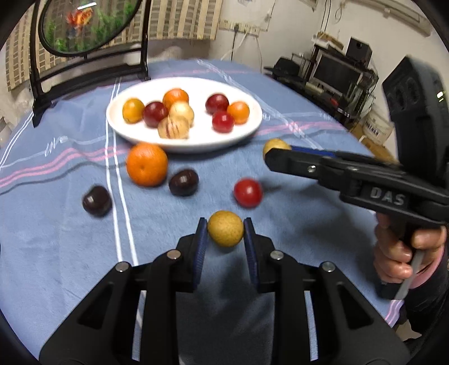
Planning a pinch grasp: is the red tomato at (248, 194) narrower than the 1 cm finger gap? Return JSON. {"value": false}
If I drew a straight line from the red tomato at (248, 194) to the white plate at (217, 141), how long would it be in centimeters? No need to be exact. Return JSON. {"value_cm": 7}
